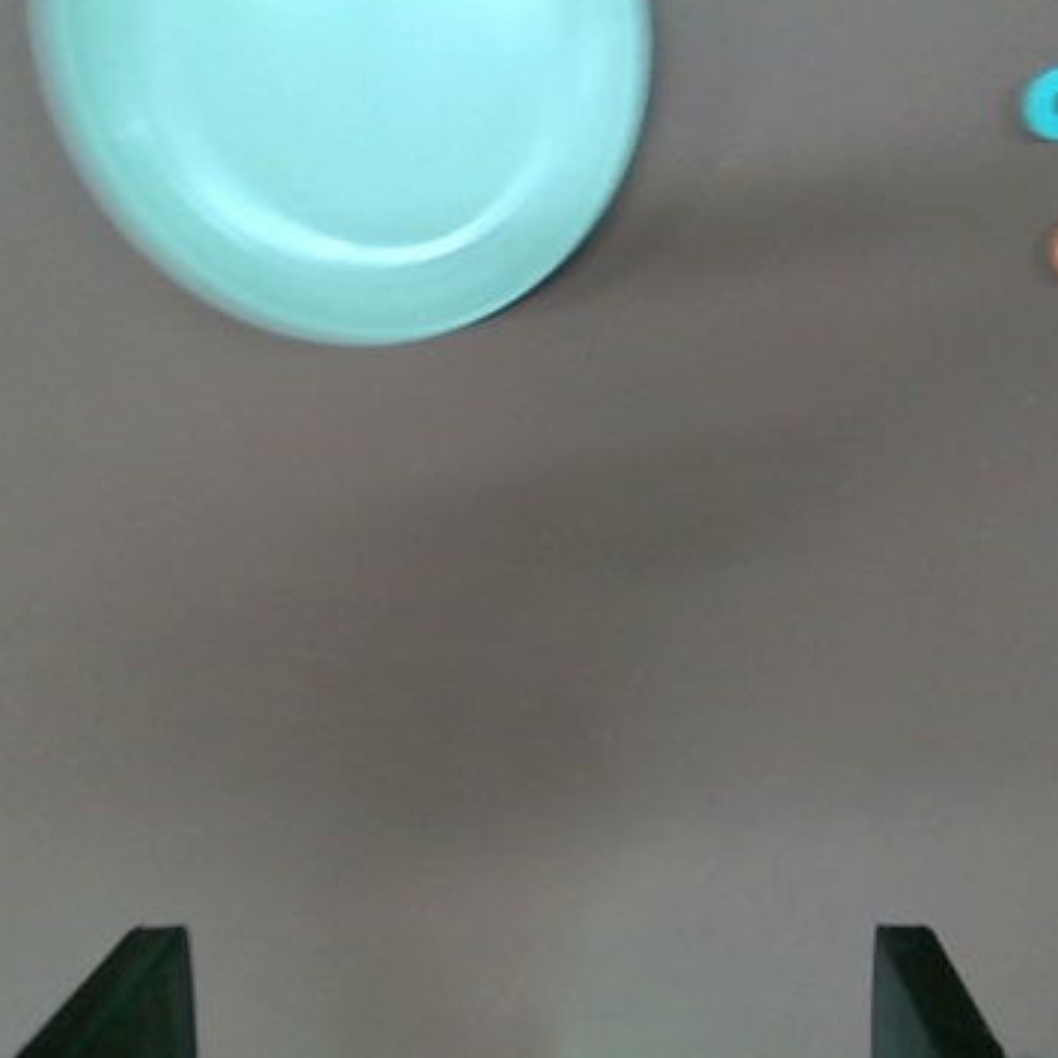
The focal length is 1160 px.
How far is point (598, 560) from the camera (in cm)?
48.3
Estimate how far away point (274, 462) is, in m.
0.466
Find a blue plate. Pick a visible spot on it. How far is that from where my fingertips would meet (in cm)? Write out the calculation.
Where the fingertips would meet: at (537, 950), depth ≈ 16.4 cm
Blue plate: at (346, 28), depth ≈ 39.0 cm
Forward = object depth - fingertip depth = 39.0 - 16.4 = 22.6 cm
Right of the fingertips ≈ -7.9 cm
Down from the fingertips ≈ -22.8 cm
Distance = sqrt(forward^2 + right^2 + down^2) = sqrt(22.6^2 + (-7.9)^2 + (-22.8)^2) = 33.1 cm
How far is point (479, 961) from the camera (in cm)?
58.0
